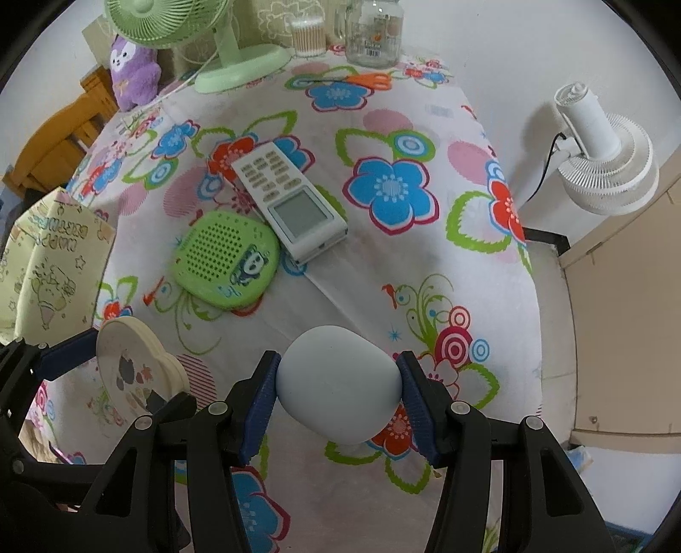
[request] Looking at this photo, what's the depth of the point at column 432, row 134?
A: 0.230 m
B: 0.134 m
[reply] A: 0.230 m
[request] Tell me if the cream lid seen at column 131, row 370 is nearer to the camera than 0.07 m.
A: Yes
B: No
[reply] B: No
[request] The cream lid seen at column 131, row 370 and the point at column 464, row 429: distance?
A: 0.158 m
B: 0.294 m
[reply] A: 0.158 m
[request] I need to know: is the point at column 190, row 253 nearer the camera than the point at column 297, row 426 is?
A: No
B: Yes
[reply] A: No
[request] What's the straight distance from the point at column 494, row 474 over to the point at column 190, row 253?
A: 0.305 m
B: 1.382 m
C: 0.505 m
D: 0.835 m
[reply] A: 0.305 m
[request] depth from camera for the point at column 348, row 409
A: 0.057 m
B: 0.033 m
C: 0.099 m
[reply] C: 0.099 m
